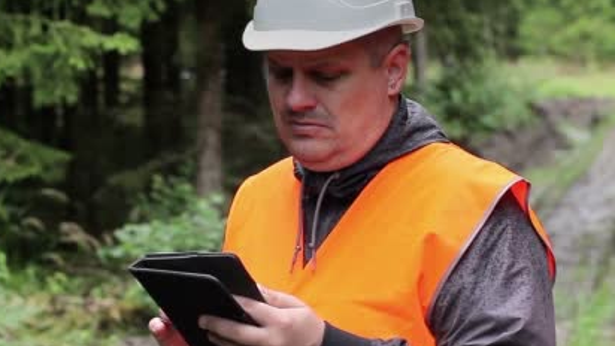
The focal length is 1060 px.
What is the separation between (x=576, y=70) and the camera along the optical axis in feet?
150

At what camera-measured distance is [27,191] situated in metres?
9.62

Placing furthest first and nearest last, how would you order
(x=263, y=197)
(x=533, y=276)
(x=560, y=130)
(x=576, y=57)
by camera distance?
(x=576, y=57) → (x=560, y=130) → (x=263, y=197) → (x=533, y=276)

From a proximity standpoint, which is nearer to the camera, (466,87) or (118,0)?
(118,0)

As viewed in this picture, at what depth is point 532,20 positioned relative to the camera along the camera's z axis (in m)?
45.3

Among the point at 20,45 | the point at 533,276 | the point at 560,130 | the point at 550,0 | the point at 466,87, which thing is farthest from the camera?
the point at 560,130

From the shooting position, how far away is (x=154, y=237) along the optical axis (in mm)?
7770

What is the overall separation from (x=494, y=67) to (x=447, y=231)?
24197 mm

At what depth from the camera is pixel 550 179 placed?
57.9 feet

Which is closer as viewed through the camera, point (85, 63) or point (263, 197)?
point (263, 197)

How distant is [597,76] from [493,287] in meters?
43.3

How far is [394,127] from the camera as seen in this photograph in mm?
2174

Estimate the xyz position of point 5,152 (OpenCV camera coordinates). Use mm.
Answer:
(-2172, -145, 7716)

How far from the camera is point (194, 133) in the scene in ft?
35.9

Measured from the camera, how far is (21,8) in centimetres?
816

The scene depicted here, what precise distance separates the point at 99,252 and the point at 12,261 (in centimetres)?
126

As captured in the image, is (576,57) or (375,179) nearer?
(375,179)

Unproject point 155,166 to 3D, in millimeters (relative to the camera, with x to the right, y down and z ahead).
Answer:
(-1445, -64, 10198)

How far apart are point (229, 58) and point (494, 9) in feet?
10.5

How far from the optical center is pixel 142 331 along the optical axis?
25.5 ft

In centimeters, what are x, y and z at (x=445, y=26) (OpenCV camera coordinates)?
(145, -155, 1116)

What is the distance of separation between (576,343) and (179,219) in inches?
130

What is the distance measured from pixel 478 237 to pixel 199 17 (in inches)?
313
